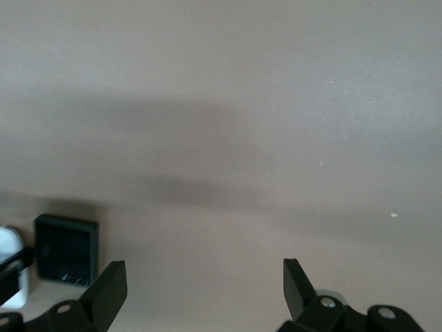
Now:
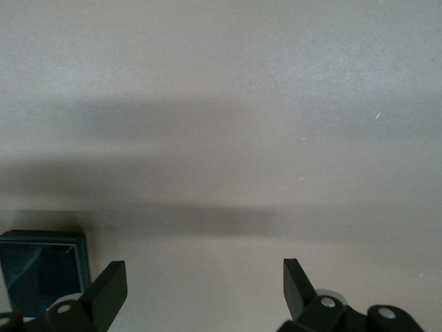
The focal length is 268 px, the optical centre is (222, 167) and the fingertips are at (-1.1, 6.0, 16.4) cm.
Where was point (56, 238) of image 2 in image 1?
[77, 223]
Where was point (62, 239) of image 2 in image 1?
[81, 225]
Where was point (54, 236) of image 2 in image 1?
[75, 222]
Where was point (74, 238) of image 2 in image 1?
[91, 226]
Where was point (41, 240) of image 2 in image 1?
[65, 224]
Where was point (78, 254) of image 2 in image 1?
[92, 240]
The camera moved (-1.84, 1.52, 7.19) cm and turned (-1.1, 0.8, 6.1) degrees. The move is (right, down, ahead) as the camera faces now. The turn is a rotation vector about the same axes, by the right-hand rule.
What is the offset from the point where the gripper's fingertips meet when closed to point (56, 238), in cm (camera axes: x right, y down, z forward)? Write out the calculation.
In image 1: (77, 223)
Lens distortion: small
Without the rotation = (77, 223) rotated by (1.1, -0.8, -6.1) degrees = (79, 233)
Disparity in x = 79 - 56 = 23 px
Pixels from centre = 79 - 222 = -143 px
Depth = (focal length * move right - pixels from centre * move ahead) / disparity = (268 * (-1.84) - (-143) * 7.19) / 23 = (-493.12 - (-1028.17)) / 23 = 535.05 / 23 = 23.3 cm
Right of the camera: about -14.6 cm
Down from the camera: about 6.2 cm
Offset = (right, down, depth) - fingertips = (-14.6, 6.2, 23.3) - (-1.1, 6.0, 16.4) = (-13.5, 0.2, 6.9) cm
Between the fingers? no
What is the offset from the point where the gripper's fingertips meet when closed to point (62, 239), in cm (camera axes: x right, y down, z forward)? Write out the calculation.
In image 1: (81, 225)
Lens distortion: small
Without the rotation = (81, 225) rotated by (1.1, -0.8, -6.1) degrees = (84, 235)
Disparity in x = 84 - 62 = 22 px
Pixels from centre = 84 - 222 = -138 px
Depth = (focal length * move right - pixels from centre * move ahead) / disparity = (268 * (-1.84) - (-138) * 7.19) / 22 = (-493.12 - (-992.22)) / 22 = 499.1 / 22 = 22.7 cm
Right of the camera: about -13.7 cm
Down from the camera: about 6.2 cm
Offset = (right, down, depth) - fingertips = (-13.7, 6.2, 22.7) - (-1.1, 6.0, 16.4) = (-12.6, 0.2, 6.3) cm
Between the fingers? no
